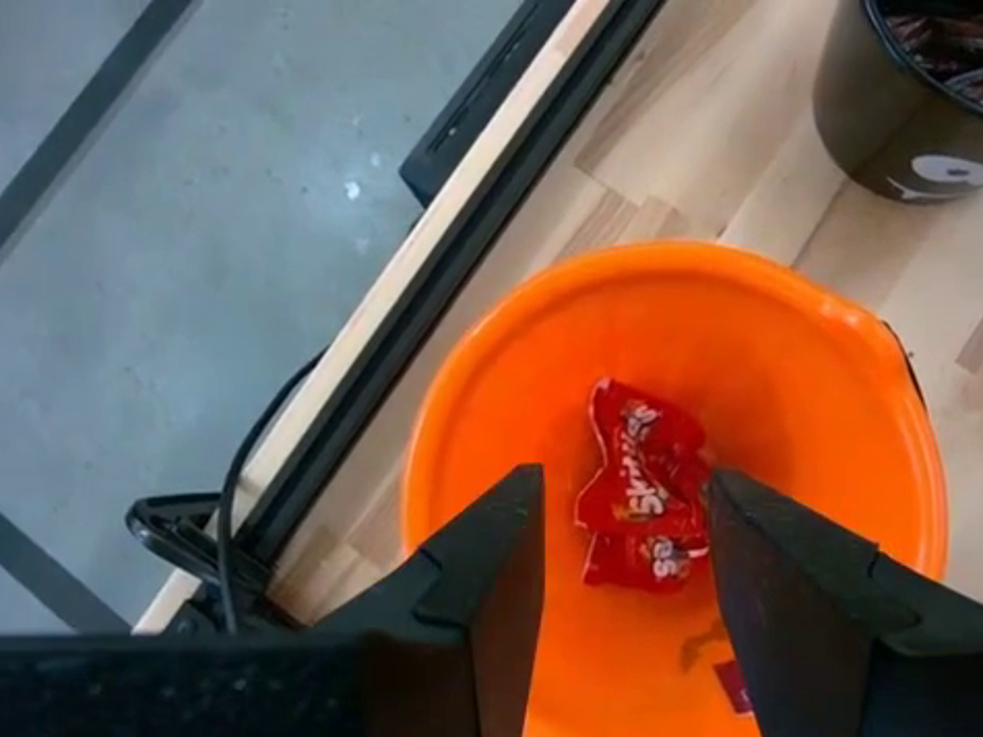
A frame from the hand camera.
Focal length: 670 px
Starting at the orange bucket @ (682, 318) in the picture, would you move down or up to reach the red candy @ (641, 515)? down
Is the red candy positioned left of the gripper? nope
Without touching the camera, which way should the orange bucket @ (682, 318) be moved sideways so that it's centred horizontally in the frame? left
